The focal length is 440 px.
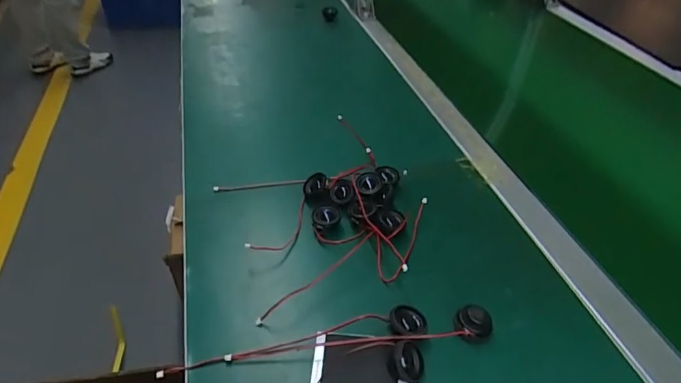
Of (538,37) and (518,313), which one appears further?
(538,37)

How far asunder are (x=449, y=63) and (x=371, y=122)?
459 mm

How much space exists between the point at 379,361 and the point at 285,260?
14.6cm

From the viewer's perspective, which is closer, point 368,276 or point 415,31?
point 368,276

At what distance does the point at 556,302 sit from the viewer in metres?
0.403

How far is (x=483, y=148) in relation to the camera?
0.572 metres

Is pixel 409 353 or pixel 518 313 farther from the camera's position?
pixel 518 313

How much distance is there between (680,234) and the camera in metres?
1.103

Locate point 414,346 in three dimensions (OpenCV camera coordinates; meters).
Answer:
(0.059, 0.123, 0.352)

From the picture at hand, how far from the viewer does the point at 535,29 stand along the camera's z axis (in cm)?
109.5

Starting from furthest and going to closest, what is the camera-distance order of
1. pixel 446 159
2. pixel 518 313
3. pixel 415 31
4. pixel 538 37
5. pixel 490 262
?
pixel 538 37
pixel 415 31
pixel 446 159
pixel 490 262
pixel 518 313

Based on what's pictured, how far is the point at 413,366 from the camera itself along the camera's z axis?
1.125ft

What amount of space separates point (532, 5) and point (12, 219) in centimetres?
200.5

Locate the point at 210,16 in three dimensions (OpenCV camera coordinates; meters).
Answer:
(-0.268, -0.359, 0.914)

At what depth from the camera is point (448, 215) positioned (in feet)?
1.541

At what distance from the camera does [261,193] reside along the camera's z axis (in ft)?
1.677

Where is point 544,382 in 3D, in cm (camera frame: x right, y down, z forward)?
(15.8, 14.8, 34.5)

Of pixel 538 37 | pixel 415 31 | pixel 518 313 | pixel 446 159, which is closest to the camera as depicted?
pixel 518 313

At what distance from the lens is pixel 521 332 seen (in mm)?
382

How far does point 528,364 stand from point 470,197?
198 mm

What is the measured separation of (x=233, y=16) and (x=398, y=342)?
81.7 cm

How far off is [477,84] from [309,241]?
3.156ft

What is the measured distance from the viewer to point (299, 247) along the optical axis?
0.454 m
